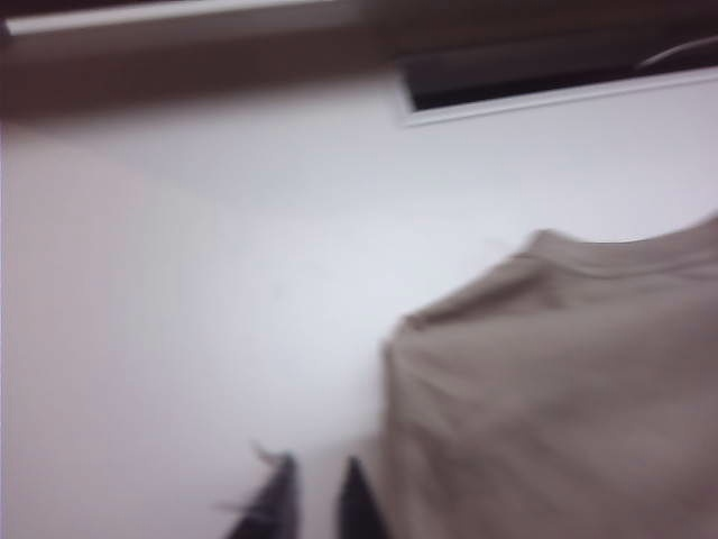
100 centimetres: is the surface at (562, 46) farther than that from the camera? No.
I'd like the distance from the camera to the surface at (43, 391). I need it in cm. About 29.1 centimetres.
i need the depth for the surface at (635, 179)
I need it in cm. About 37.5 centimetres.
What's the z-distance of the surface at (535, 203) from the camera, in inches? About 14.2 inches.
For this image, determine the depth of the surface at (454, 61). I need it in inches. About 16.7 inches.
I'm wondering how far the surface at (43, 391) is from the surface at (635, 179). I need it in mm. About 413 millimetres.
